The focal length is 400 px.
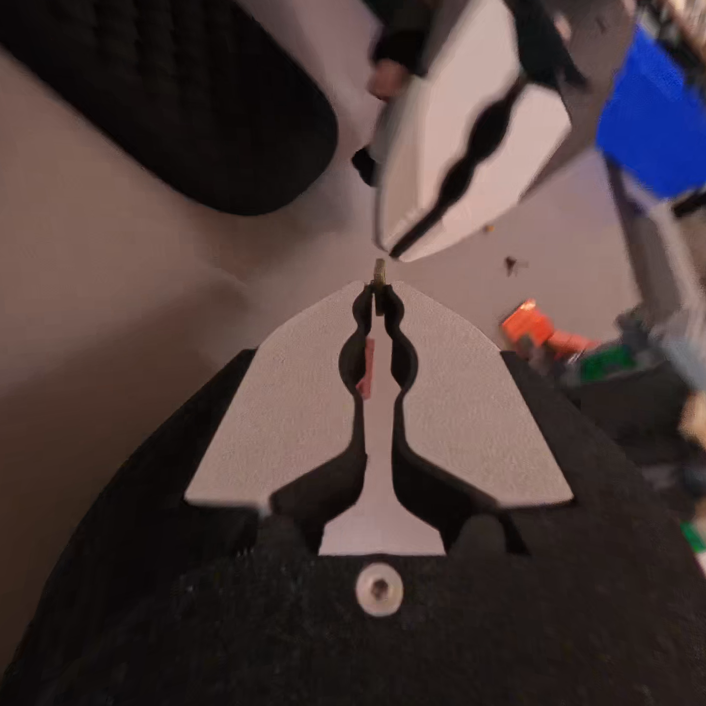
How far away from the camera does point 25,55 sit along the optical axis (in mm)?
163

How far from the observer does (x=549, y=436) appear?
7.4 cm

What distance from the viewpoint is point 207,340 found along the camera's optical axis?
176 millimetres

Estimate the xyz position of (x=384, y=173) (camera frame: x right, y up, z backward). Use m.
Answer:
(0.012, 0.063, -0.131)

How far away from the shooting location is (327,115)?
0.764 ft

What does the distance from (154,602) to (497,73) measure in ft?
0.54

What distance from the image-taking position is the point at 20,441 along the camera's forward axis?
0.455ft

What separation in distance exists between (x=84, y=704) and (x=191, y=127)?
0.20 metres

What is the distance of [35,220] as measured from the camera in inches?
6.17

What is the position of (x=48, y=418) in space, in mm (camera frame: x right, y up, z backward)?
(-101, -20, -144)

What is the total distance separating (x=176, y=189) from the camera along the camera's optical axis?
0.19m

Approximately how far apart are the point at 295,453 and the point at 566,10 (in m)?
0.17

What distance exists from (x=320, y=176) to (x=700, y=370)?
245 mm

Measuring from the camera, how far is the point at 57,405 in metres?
0.15

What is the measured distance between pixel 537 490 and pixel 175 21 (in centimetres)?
26.0

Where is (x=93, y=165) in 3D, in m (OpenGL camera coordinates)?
(-0.112, 0.083, -0.173)

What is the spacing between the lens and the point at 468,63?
120mm
